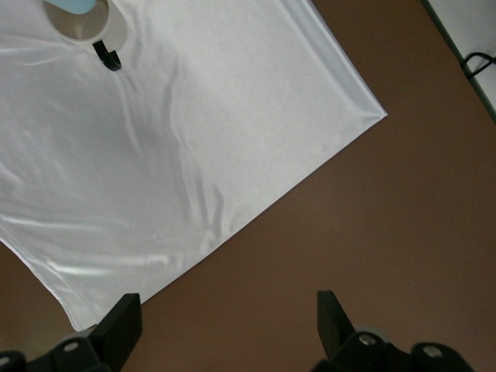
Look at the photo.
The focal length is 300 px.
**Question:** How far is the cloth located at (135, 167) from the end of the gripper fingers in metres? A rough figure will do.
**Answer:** 0.44 metres.

